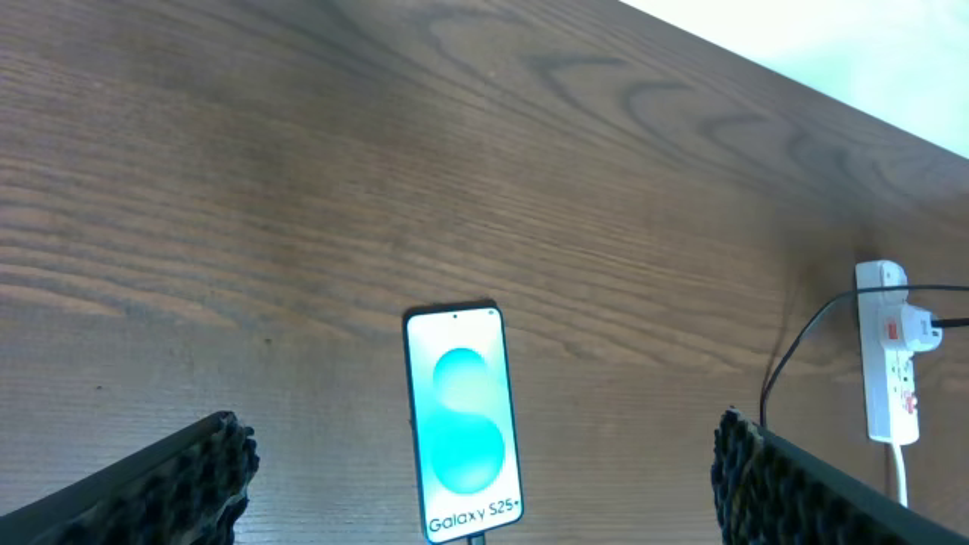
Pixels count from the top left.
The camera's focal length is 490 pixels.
> Is the fingertip distance to the phone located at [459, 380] shorter than 0.2 metres?
(A) Yes
(B) No
(B) No
